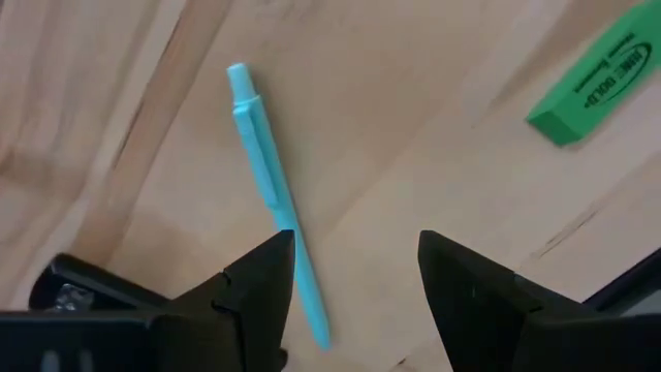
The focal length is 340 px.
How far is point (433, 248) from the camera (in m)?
0.092
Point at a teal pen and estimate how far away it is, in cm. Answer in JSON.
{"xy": [271, 181], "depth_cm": 12.5}
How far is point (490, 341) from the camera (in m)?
0.067
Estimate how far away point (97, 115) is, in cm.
11.9
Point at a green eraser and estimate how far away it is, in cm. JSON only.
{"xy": [593, 88], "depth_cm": 11.9}
